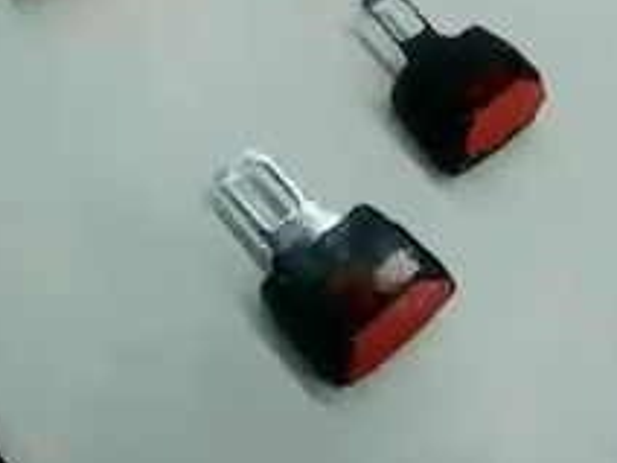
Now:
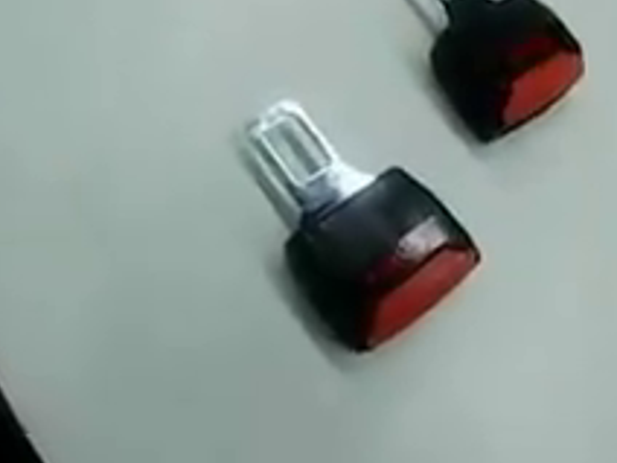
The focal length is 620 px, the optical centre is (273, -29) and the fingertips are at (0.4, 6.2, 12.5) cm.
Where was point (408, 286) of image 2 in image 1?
[386, 319]
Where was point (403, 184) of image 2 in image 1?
[372, 221]
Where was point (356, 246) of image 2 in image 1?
[330, 283]
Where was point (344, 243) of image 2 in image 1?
[318, 281]
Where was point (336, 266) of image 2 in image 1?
[312, 304]
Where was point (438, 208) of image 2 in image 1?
[408, 241]
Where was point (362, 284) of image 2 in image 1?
[339, 321]
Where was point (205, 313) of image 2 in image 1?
[187, 358]
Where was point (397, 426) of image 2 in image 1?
[382, 455]
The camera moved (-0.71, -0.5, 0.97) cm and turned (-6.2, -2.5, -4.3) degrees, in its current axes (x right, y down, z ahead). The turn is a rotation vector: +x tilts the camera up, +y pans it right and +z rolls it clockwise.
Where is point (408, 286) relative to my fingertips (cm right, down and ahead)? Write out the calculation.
In image 1: (386, 319)
Lens distortion: too large to triangulate
Depth ≈ 16.8 cm
Right of the camera ≈ 4.1 cm
Down from the camera ≈ 9.6 cm
From the fingertips = (right, down, depth) − fingertips = (4.1, 9.6, 16.8) − (0.4, 6.2, 12.5) = (3.7, 3.4, 4.3) cm
Between the fingers? no
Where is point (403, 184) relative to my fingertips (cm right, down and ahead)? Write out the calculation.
In image 1: (372, 221)
Lens distortion: too large to triangulate
Depth ≈ 18.9 cm
Right of the camera ≈ 4.2 cm
Down from the camera ≈ 6.9 cm
From the fingertips = (right, down, depth) − fingertips = (4.2, 6.9, 18.9) − (0.4, 6.2, 12.5) = (3.8, 0.7, 6.4) cm
Between the fingers? no
